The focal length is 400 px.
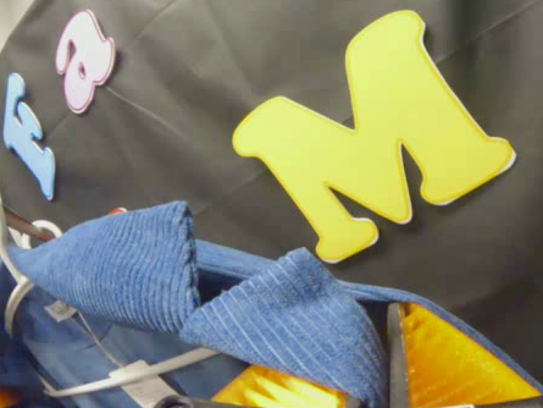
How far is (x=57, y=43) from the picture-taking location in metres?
0.792

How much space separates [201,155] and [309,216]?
8.99 inches

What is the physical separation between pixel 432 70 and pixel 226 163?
38.2 cm

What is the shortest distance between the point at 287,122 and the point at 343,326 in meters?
0.516

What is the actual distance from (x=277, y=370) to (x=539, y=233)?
1.897 feet

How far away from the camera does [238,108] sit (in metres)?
0.635

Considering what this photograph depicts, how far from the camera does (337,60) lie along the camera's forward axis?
550 millimetres

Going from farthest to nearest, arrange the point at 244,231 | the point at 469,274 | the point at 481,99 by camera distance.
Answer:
the point at 244,231 > the point at 469,274 > the point at 481,99

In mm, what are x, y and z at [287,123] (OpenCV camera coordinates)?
(23, -141, 599)

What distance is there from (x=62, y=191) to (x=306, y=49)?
0.717m

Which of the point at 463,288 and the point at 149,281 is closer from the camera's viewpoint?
the point at 149,281

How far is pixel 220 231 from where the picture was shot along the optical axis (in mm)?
716

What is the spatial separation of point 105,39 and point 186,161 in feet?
1.214

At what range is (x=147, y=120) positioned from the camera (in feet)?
2.369

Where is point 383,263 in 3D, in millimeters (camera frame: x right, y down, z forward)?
(178, 113, 610)

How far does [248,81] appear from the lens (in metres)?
0.620

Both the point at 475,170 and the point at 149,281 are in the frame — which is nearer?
the point at 149,281

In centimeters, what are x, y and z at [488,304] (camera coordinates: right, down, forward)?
(35.2, 21.0, 56.8)

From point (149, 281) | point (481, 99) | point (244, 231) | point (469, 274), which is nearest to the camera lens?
point (149, 281)

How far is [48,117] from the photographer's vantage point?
0.851 meters

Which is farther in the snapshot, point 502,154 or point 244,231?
point 244,231

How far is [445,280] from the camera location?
1.905ft

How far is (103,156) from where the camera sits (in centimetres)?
79.5
